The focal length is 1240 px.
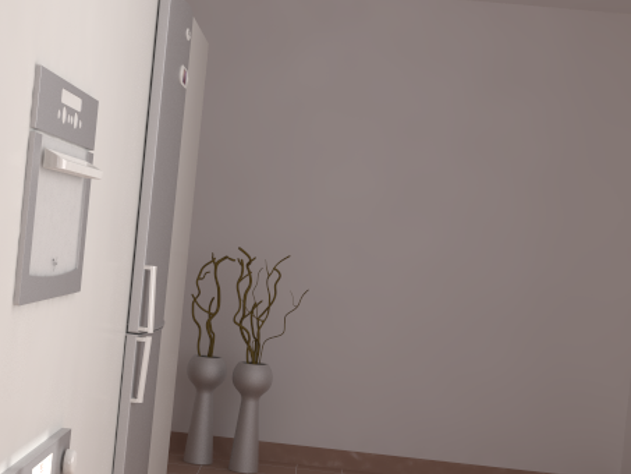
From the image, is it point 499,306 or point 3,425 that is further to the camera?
point 499,306

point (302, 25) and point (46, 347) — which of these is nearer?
point (46, 347)

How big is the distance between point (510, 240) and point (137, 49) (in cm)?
343

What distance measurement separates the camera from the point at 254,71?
21.3 feet

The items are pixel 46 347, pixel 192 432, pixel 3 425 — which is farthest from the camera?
pixel 192 432

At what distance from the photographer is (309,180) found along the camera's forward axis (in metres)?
6.50

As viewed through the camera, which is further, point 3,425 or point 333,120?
point 333,120

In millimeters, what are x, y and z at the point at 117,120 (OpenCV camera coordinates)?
(-527, -310, 3265)

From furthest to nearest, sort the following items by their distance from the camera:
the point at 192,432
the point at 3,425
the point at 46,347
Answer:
the point at 192,432 > the point at 46,347 > the point at 3,425

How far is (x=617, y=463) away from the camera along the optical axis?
21.3 ft

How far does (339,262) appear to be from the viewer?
256 inches

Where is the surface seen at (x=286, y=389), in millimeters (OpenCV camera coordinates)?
(-156, 804, 6500)

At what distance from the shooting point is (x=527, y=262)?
650 cm

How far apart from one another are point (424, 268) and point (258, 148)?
107 cm

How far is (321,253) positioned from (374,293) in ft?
1.14

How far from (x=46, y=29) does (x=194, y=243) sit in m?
4.17

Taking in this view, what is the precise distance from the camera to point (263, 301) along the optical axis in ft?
21.3

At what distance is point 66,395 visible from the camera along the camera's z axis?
2.91m

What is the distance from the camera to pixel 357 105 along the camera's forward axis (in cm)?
650

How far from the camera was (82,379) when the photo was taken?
312 centimetres

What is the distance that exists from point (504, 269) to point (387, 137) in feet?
3.01

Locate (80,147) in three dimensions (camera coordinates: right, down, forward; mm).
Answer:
(-537, -205, 2791)

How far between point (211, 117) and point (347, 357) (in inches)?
57.1
